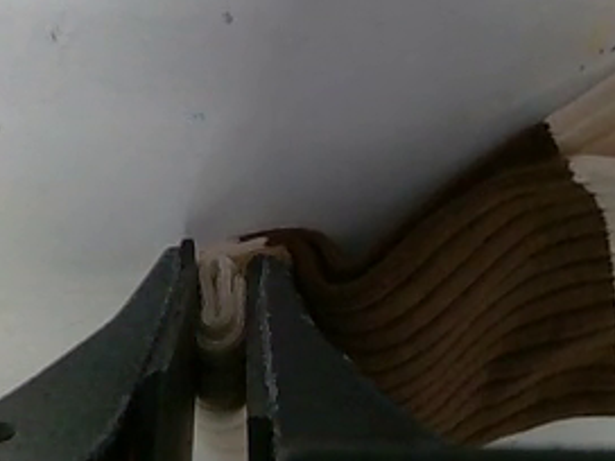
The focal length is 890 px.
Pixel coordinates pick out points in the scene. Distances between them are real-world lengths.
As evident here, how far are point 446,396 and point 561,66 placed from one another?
0.229 feet

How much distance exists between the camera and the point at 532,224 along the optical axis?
0.523ft

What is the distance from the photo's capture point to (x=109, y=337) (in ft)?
0.337

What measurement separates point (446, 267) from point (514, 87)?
0.036m

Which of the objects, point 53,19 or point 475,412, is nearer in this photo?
point 53,19

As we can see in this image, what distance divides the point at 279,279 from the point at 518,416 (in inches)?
3.16

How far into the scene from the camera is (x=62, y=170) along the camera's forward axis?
13.9cm

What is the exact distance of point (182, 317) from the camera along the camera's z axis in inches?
4.43

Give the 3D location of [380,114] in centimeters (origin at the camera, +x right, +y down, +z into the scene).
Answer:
(1.2, -1.9, 14.4)

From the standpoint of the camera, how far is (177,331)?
0.352ft

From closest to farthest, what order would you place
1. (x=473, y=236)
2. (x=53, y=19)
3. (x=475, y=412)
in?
(x=53, y=19), (x=473, y=236), (x=475, y=412)

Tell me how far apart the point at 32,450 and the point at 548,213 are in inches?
4.39

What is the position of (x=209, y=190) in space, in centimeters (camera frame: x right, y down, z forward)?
(-1.6, -0.7, 14.7)

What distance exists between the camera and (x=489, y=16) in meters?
0.136

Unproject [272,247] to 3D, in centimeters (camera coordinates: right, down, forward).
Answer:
(-0.6, 0.3, 15.4)

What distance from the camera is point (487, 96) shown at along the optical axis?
0.145 meters

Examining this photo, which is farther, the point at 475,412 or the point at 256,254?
the point at 475,412

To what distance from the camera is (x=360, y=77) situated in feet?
0.455

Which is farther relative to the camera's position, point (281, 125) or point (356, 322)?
point (356, 322)

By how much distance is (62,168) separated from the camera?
13.9cm

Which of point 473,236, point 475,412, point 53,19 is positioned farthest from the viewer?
point 475,412

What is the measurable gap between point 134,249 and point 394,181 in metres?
0.046

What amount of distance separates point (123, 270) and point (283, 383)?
2.81 inches
